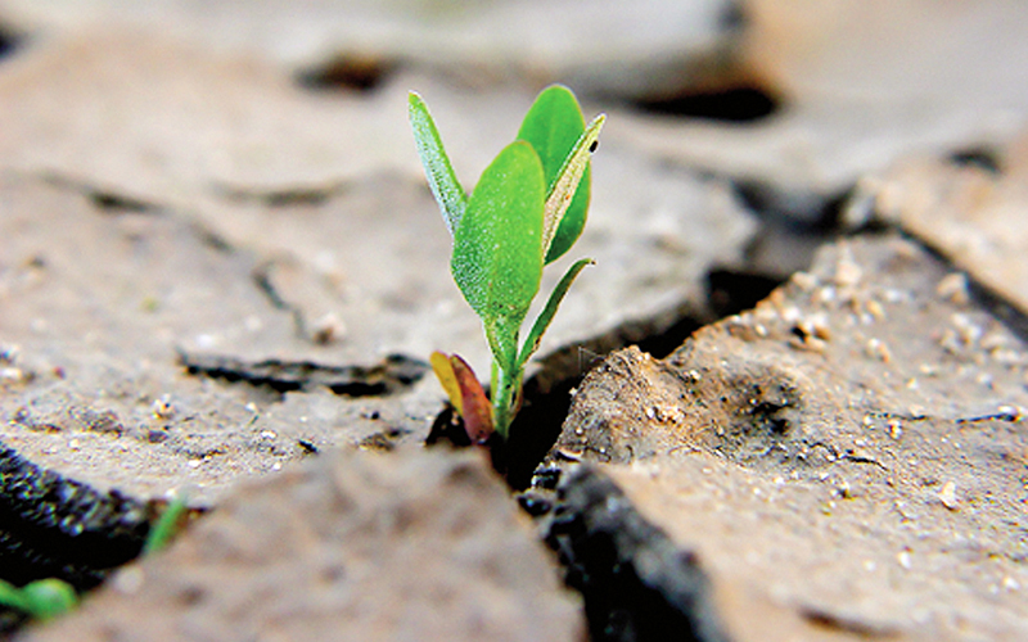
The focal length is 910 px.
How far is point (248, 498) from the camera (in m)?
0.10
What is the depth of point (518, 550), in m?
0.10
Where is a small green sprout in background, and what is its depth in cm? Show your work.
Location: (509, 242)
Edge pixels: (476, 442), (548, 87)
Size in pixels = √((548 − 476)² + (442 − 87)²) = 362 px
Physical size ≈ 5.0 cm
Depth = focal length × physical size / size in pixels = 910 × 5.0 / 362 = 12.6 cm
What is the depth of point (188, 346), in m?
0.17
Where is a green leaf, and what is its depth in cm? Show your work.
Location: (501, 239)
Edge pixels: (494, 352), (514, 141)
Size in pixels = √((514 − 494)² + (352 − 141)²) = 212 px
Physical size ≈ 2.8 cm
Depth = focal length × physical size / size in pixels = 910 × 2.8 / 212 = 12.0 cm
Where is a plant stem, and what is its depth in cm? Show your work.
Location: (503, 398)
Edge pixels: (504, 439), (505, 370)
Size in pixels = √((505 − 504)² + (439 − 370)²) = 69 px
Physical size ≈ 1.0 cm
Depth = focal length × physical size / size in pixels = 910 × 1.0 / 69 = 13.2 cm
